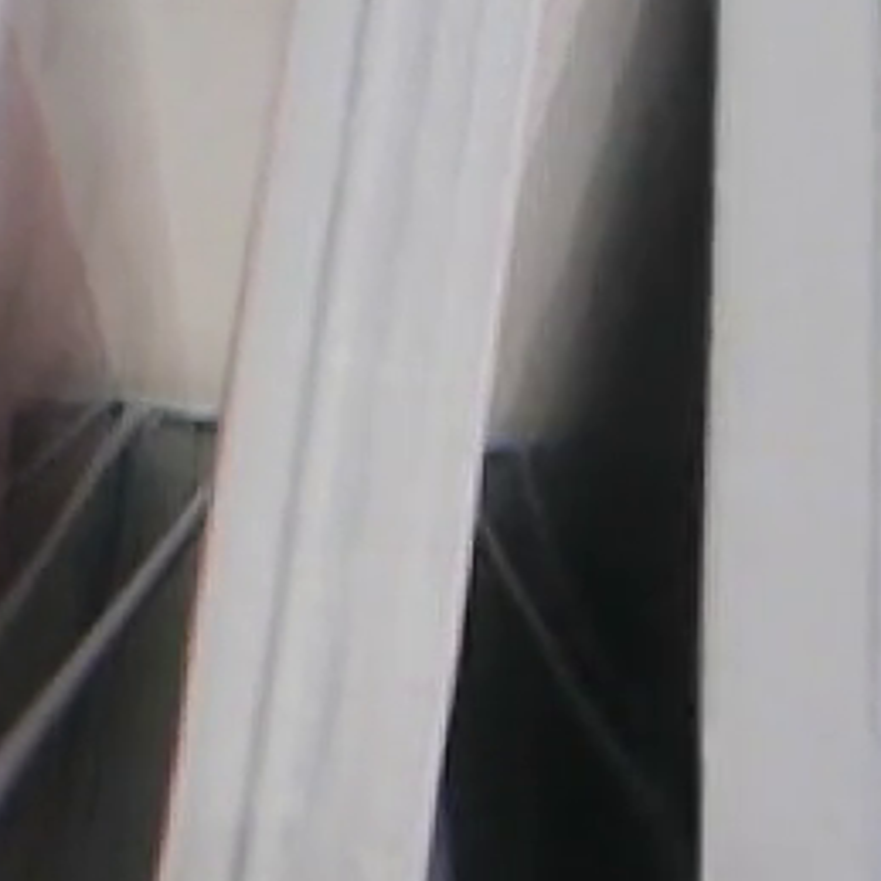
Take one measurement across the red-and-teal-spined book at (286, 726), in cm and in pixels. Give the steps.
Real span ≈ 1.5 cm
Opposite edges: (185, 716), (439, 742)
Apparent span = sqrt((439 - 185)^2 + (742 - 716)^2) = 255 px
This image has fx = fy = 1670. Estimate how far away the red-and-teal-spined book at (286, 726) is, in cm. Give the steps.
Depth = focal length * real span / apparent span = 1670 * 1.5 / 255 = 9.8 cm
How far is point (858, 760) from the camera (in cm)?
9.6
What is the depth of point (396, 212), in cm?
10.4
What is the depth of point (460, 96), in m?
0.105
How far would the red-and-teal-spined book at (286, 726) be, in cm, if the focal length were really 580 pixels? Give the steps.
Depth = focal length * real span / apparent span = 580 * 1.5 / 255 = 3.4 cm
